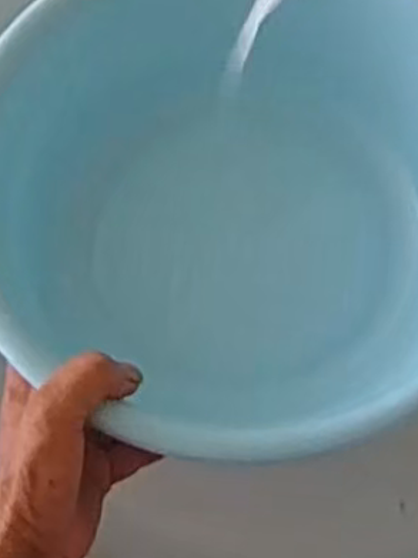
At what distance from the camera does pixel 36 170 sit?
0.46m

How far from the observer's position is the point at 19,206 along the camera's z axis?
45.1 cm

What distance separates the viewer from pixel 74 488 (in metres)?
0.36

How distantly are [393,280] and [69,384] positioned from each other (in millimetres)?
205

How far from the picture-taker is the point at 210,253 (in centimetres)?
49.6

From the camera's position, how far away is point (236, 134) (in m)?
0.49

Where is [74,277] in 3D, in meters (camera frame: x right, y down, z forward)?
(-0.071, -0.001, 0.461)

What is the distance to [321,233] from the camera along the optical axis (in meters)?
0.49

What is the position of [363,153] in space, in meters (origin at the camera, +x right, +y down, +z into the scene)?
(0.085, -0.069, 0.485)

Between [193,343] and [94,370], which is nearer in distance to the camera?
[94,370]

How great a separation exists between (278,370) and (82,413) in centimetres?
15.1

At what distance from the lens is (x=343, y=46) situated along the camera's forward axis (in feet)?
1.54

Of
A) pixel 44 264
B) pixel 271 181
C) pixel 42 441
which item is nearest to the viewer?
pixel 42 441

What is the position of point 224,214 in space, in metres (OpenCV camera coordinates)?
(0.009, -0.036, 0.497)

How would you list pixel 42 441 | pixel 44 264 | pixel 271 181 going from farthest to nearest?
1. pixel 271 181
2. pixel 44 264
3. pixel 42 441

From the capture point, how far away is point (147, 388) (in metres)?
0.43

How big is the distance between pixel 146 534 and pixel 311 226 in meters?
0.21

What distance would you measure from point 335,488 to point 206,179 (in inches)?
8.12

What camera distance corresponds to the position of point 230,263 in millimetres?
497

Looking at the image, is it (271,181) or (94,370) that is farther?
(271,181)

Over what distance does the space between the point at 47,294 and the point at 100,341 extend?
0.04m

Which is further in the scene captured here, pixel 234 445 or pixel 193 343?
pixel 193 343
